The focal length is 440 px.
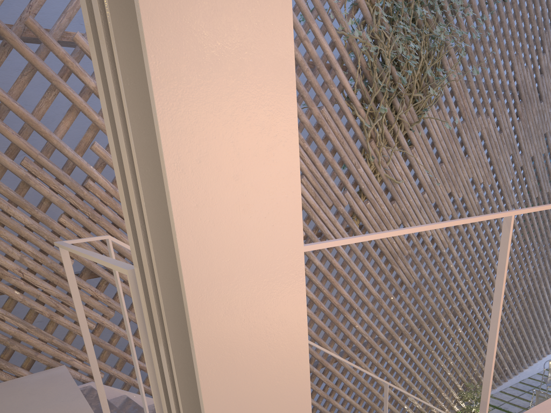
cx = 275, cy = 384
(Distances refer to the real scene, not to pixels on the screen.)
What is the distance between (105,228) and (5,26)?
24.2 inches

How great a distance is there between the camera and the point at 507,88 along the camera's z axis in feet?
9.97

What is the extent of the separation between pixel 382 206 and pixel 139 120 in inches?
94.4

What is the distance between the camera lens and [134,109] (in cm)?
44

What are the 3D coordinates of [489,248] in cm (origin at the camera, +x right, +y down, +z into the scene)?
(168, -107, 348)

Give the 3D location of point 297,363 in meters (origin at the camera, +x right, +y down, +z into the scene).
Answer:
(0.03, -0.03, 0.55)

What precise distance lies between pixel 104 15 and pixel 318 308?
2195 mm

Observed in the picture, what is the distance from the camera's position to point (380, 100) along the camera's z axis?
2.35 metres

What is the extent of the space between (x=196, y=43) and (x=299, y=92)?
197 centimetres

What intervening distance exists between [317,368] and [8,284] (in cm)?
166

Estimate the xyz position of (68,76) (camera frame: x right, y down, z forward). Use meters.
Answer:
(-0.71, -1.05, 1.51)

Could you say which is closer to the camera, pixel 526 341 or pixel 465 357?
pixel 465 357

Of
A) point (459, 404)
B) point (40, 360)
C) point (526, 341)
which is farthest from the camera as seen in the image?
point (526, 341)

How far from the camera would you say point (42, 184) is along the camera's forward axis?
4.91 ft

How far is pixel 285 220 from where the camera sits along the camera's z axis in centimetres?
48

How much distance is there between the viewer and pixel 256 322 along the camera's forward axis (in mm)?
500

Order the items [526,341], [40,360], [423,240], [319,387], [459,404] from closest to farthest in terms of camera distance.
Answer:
[40,360], [319,387], [423,240], [459,404], [526,341]

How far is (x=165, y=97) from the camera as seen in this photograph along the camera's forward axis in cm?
38

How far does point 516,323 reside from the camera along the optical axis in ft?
14.1

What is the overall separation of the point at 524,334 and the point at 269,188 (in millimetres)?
4649

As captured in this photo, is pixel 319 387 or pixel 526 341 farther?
pixel 526 341

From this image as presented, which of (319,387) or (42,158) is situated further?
(319,387)

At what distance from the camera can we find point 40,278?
1572mm
